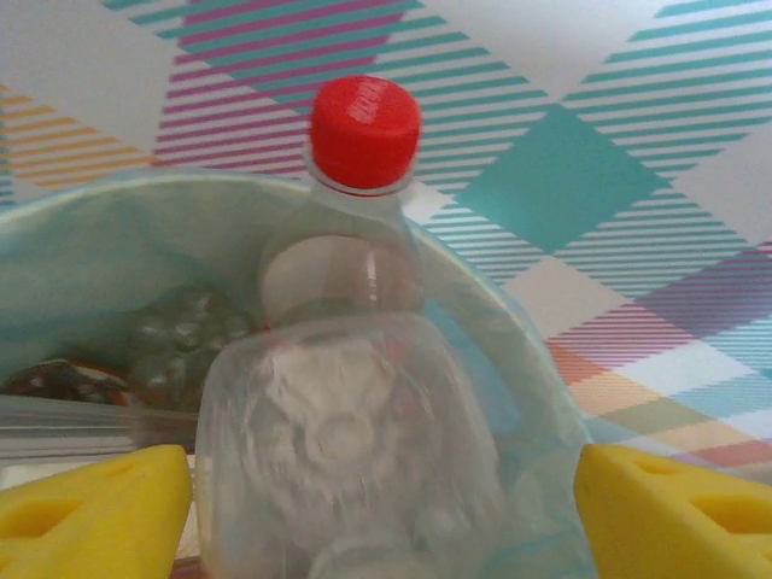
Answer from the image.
In 3D, how far are the fingertips from the red cap at (366, 117)? [centimeters] Round it. Don't use digits.
nine centimetres
